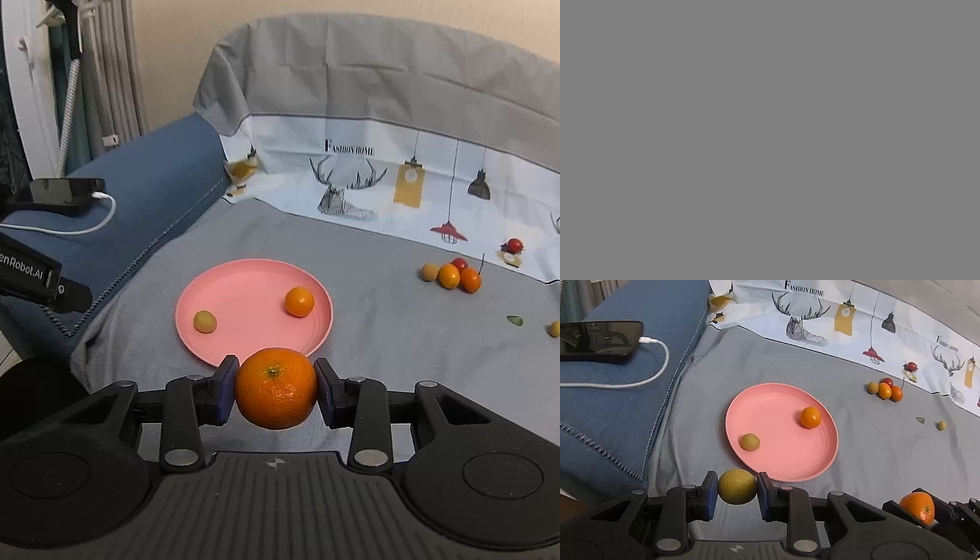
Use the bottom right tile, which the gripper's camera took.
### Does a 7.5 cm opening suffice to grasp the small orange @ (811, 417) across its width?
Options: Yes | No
Yes

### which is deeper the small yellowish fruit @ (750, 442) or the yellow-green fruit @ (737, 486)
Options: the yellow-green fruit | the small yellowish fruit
the small yellowish fruit

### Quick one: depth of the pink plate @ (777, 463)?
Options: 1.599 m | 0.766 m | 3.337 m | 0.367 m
0.367 m

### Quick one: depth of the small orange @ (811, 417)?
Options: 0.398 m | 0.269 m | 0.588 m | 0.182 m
0.398 m

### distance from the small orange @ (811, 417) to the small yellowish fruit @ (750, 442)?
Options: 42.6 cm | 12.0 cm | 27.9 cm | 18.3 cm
12.0 cm

